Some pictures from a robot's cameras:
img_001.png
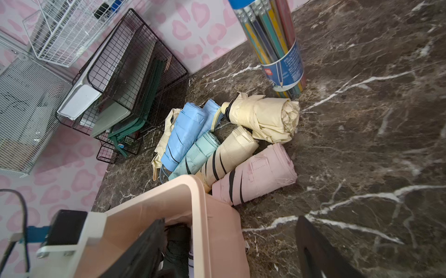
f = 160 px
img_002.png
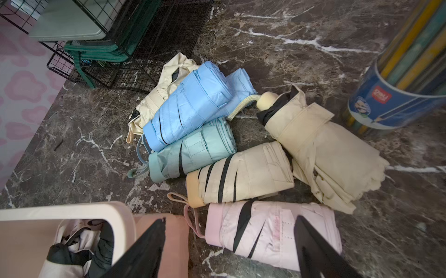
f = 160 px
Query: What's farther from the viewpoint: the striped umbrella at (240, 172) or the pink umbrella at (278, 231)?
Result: striped umbrella
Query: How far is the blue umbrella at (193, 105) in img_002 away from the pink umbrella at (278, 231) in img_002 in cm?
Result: 18.8
